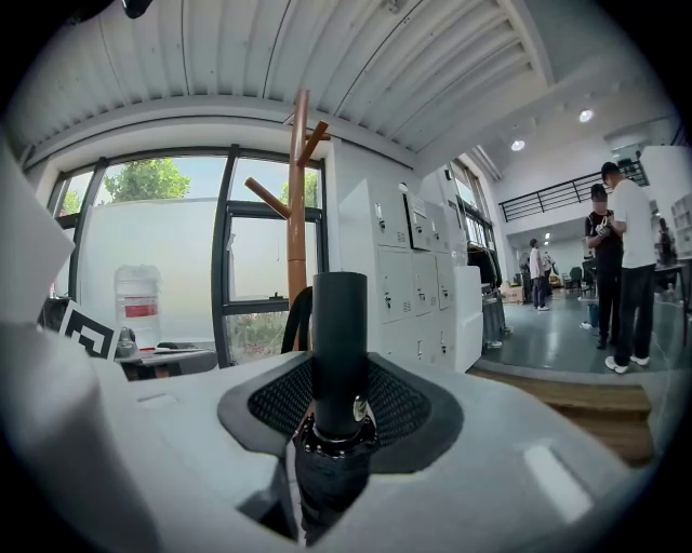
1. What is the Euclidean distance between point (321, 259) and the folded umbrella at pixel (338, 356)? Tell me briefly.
They're about 4.6 feet apart.
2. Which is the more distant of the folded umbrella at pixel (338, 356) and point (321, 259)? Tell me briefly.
That would be point (321, 259).
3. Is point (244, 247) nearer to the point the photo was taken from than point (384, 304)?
no
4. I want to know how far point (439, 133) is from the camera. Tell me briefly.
Roughly 4.6 feet from the viewpoint.
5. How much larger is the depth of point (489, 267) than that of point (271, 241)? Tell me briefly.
Around 3.1 feet, I think.
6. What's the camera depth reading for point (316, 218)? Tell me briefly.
Somewhere near 4.9 feet.
